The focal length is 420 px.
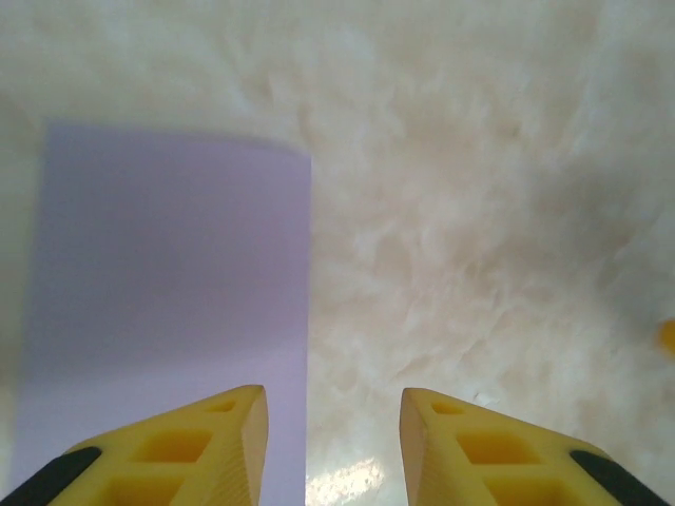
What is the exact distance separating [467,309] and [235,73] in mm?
158

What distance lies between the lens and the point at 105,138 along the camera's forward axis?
15.0cm

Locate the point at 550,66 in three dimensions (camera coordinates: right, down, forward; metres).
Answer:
(0.142, -0.122, 0.265)

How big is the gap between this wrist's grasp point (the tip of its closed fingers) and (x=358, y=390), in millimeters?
93

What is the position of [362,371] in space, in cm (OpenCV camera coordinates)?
(1.4, 5.1, 18.5)

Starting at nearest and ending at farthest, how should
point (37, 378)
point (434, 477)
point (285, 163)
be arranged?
point (434, 477)
point (37, 378)
point (285, 163)

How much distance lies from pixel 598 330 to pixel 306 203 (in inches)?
8.13

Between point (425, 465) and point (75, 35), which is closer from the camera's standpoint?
point (425, 465)

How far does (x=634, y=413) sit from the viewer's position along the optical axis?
26.5cm

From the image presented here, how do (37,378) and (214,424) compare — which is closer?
(214,424)

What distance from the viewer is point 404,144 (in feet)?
0.682

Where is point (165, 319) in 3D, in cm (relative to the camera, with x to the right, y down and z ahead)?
(-6.1, 2.3, 15.2)

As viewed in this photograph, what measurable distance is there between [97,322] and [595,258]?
0.280 m

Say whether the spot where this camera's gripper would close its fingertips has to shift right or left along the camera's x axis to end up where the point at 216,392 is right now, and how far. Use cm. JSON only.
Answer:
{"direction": "left", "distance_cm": 4.4}

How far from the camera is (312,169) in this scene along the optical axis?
185 mm

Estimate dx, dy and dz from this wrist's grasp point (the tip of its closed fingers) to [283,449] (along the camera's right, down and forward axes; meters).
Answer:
(-0.020, 0.043, 0.072)

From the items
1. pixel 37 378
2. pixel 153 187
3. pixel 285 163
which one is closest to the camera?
pixel 37 378

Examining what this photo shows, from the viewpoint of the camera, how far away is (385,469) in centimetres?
18.4

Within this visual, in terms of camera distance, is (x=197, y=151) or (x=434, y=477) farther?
(x=197, y=151)

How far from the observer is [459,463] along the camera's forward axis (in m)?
0.061

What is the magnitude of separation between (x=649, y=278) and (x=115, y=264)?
0.332 m

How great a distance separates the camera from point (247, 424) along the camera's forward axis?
0.247 ft

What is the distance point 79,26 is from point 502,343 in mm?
237

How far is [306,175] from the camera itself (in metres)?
0.183

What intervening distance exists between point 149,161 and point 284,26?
0.289ft

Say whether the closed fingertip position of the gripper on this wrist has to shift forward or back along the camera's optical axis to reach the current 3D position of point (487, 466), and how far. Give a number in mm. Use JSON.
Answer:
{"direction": "back", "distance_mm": 33}

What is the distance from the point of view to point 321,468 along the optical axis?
0.564ft
